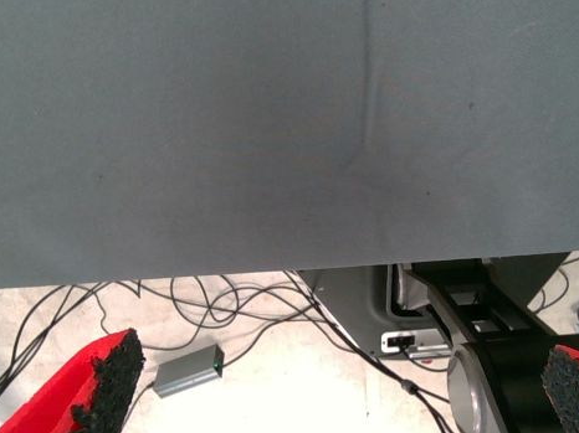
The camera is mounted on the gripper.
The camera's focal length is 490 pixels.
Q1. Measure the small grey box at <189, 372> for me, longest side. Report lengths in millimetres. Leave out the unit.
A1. 221

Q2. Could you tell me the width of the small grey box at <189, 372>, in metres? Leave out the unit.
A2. 0.093

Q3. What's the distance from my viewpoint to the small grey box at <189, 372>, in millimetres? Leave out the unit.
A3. 1398

